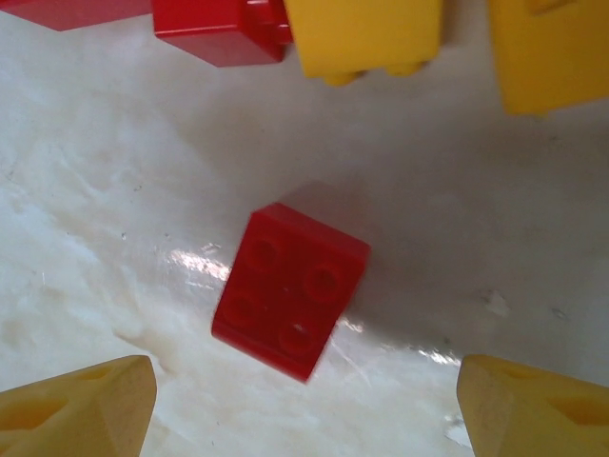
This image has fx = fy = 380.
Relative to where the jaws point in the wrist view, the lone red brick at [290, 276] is 2.1 cm up.
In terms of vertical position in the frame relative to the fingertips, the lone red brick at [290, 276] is further up.
